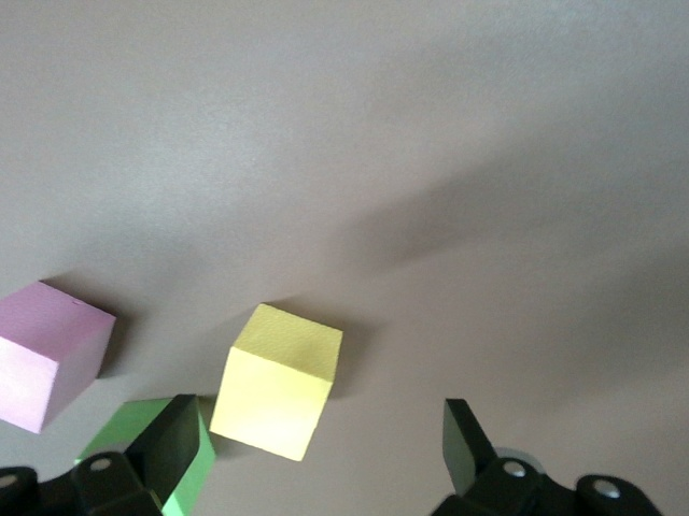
The range from the camera to the spot at (94, 371) is 30.6 centimetres.
The range from the camera to the spot at (488, 491) is 9.6 centimetres.
The range from the camera to the spot at (462, 385) is 30.0 centimetres.
